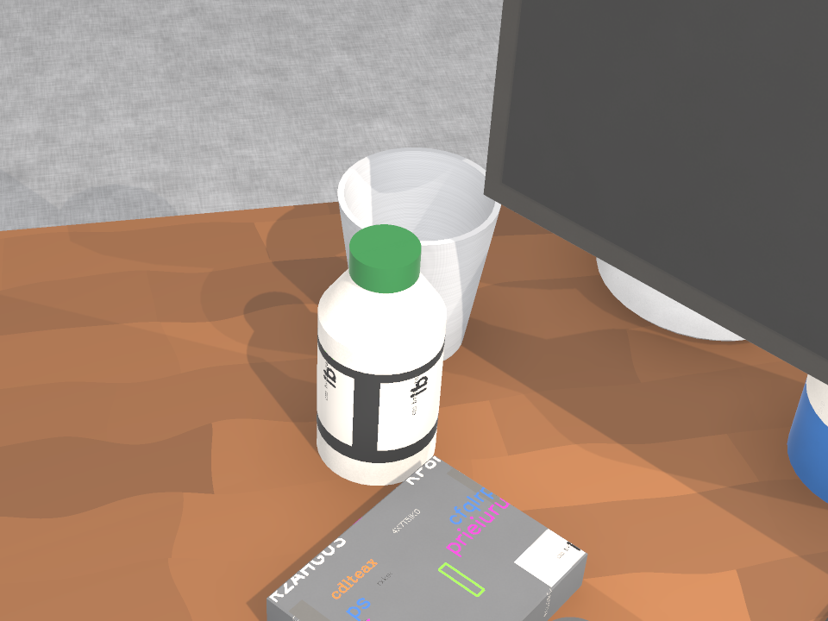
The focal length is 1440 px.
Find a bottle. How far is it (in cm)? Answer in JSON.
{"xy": [379, 360], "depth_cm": 60.2}
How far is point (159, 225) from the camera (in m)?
0.789
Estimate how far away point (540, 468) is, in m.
0.666
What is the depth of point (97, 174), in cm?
207.6
